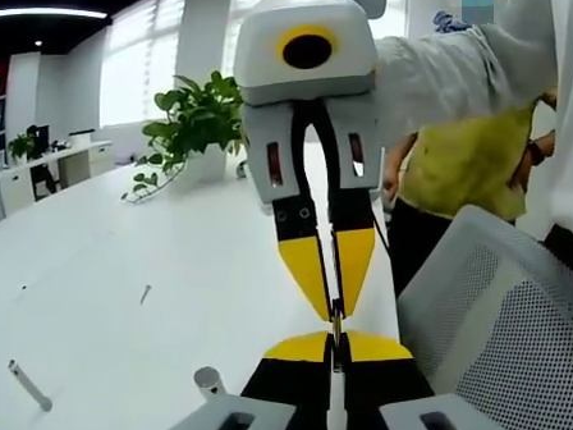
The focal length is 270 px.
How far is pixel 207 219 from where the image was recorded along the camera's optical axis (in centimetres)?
58.5

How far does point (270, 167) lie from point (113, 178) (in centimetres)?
110.0

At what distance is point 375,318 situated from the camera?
30.1cm

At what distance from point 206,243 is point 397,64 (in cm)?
41.6

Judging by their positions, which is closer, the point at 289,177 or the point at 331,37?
the point at 331,37

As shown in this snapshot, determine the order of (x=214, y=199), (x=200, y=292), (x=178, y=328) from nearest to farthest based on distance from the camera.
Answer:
(x=178, y=328) → (x=200, y=292) → (x=214, y=199)

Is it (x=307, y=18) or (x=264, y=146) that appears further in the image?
(x=264, y=146)

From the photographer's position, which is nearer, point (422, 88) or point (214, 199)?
point (422, 88)

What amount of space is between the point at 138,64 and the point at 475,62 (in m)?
3.803

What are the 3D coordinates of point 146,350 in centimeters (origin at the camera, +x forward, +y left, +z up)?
(24.6, 16.3, -14.7)

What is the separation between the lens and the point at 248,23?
0.320 feet

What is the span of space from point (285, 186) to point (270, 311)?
0.222 m

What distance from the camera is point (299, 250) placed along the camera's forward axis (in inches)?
5.44

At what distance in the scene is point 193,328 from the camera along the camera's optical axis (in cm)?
28.7

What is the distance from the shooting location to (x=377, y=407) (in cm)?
5.8

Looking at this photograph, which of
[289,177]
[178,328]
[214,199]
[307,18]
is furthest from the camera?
[214,199]

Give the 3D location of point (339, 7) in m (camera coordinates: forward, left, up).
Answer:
(0.090, -0.018, 0.090)

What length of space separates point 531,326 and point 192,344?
330 mm

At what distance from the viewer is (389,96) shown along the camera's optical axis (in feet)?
0.700

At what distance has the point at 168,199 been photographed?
0.719m

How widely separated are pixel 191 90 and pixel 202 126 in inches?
5.76

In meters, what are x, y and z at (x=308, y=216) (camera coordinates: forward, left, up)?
(0.142, -0.012, -0.001)

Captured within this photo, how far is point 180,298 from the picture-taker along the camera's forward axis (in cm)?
33.6
